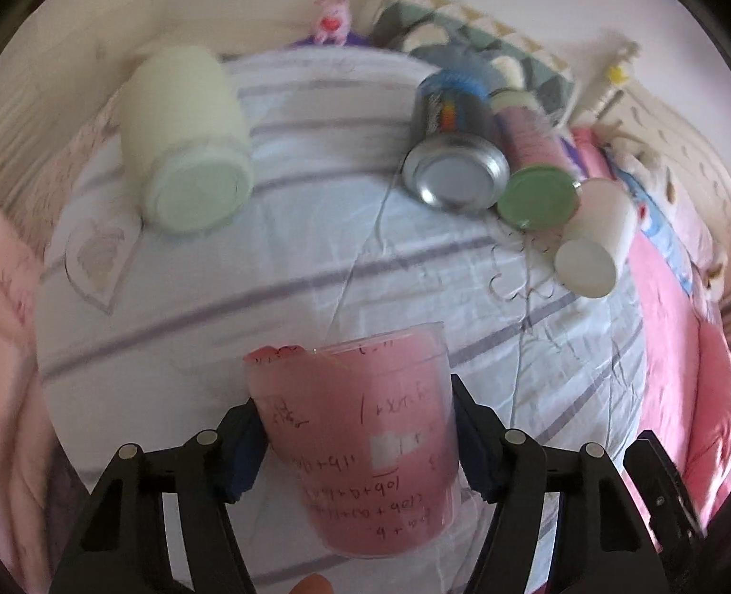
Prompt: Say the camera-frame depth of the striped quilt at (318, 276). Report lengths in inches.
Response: 5.6 in

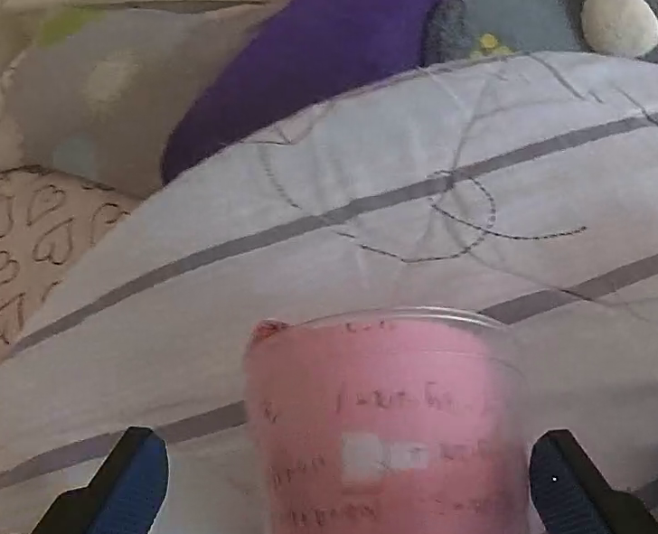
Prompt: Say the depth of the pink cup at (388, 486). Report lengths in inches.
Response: 3.9 in

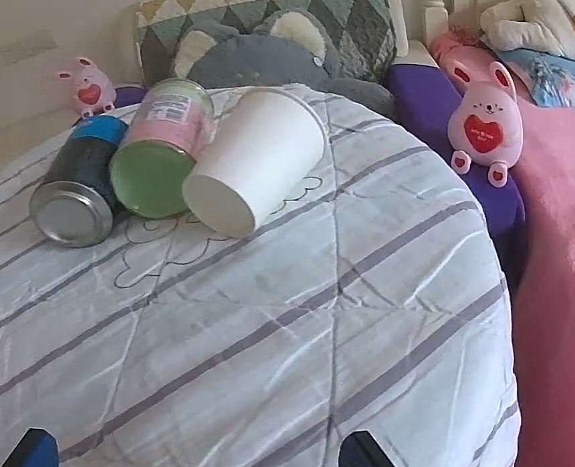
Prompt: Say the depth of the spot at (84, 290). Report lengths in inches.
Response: 9.6 in

